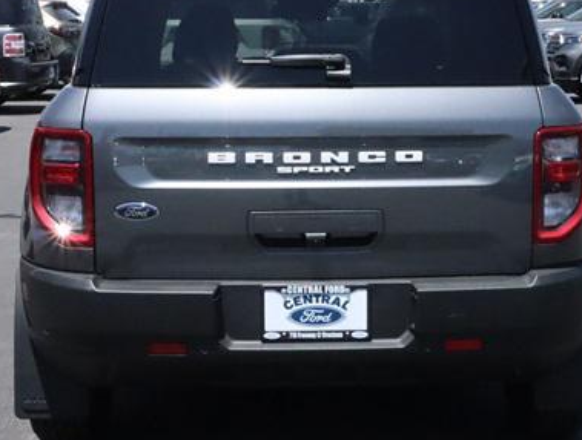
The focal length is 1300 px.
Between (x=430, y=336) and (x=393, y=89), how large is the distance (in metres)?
0.77

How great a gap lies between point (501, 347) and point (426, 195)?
0.54 meters

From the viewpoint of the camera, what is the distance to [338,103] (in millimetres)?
3935

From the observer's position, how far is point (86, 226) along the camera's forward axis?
3.99 metres

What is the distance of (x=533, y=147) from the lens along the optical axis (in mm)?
3933

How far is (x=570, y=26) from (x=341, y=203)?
17.4 m

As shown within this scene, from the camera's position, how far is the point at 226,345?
3977mm

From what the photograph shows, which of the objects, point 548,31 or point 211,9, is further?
point 548,31

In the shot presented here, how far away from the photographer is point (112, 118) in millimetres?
3943

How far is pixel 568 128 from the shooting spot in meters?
3.99

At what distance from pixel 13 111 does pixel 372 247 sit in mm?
16244

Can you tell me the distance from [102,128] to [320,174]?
0.67 metres

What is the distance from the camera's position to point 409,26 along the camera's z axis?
13.5 feet

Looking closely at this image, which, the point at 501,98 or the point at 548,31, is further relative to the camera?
the point at 548,31

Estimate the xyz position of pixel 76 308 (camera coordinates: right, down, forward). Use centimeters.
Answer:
(-65, 27, 400)

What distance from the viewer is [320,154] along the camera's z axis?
391cm

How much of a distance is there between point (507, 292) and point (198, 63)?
1.18m

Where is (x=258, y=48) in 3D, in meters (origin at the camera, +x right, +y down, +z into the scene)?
(-0.10, -0.54, 4.11)

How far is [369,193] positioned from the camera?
391 centimetres

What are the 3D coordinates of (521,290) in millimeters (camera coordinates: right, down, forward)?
(702, 216, 3947)

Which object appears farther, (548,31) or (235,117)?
(548,31)
